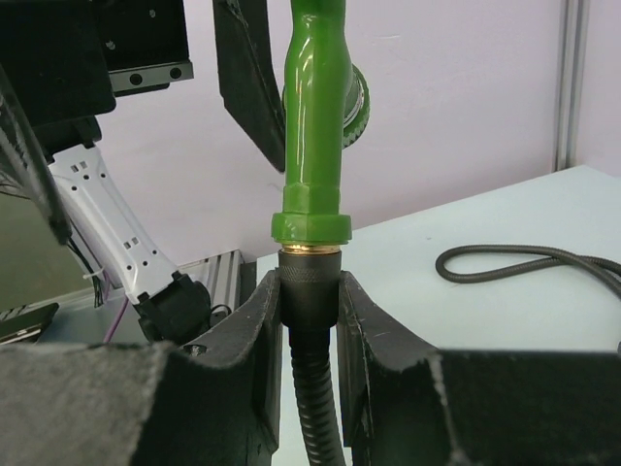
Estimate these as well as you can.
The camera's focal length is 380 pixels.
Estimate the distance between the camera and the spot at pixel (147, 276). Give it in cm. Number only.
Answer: 46.5
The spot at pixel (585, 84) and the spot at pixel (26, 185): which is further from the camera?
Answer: spot at pixel (585, 84)
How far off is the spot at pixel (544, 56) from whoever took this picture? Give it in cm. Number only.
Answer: 71.6
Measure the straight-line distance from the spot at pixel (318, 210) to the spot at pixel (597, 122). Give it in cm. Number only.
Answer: 81.4
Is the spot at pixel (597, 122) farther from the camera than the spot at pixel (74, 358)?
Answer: Yes.
